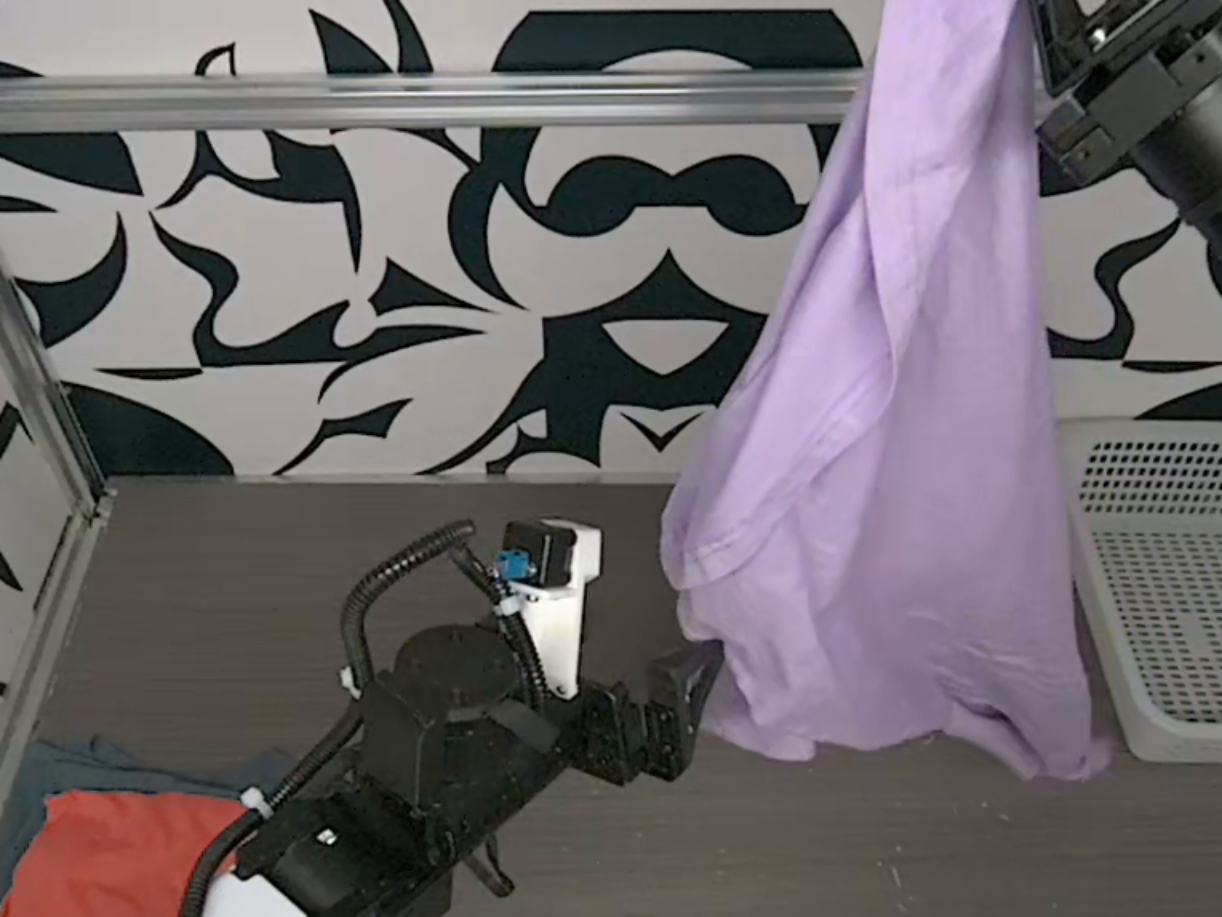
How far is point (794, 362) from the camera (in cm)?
52.9
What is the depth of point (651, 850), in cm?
97.4
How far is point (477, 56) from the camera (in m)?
0.945
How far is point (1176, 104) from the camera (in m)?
0.398
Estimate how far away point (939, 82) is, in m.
0.453
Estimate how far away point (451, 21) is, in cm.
92.7
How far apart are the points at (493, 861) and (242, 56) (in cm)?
67.0
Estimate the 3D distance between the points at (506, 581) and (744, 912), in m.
0.430
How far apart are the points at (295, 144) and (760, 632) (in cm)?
62.4
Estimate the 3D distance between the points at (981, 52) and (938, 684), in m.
0.481
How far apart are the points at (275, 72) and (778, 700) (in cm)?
65.2
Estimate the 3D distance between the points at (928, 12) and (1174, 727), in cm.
65.7
